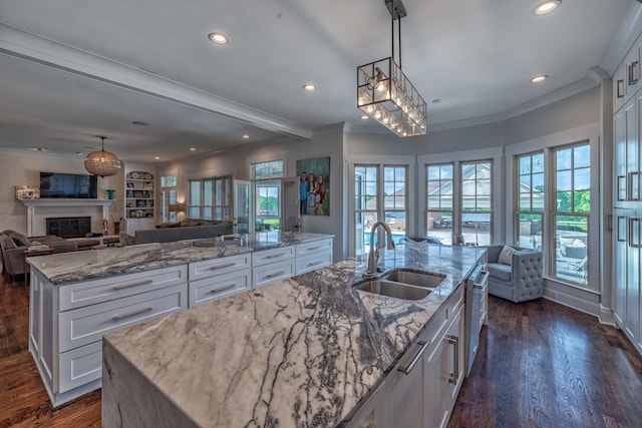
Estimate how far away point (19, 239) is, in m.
5.383
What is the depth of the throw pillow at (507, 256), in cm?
430.9
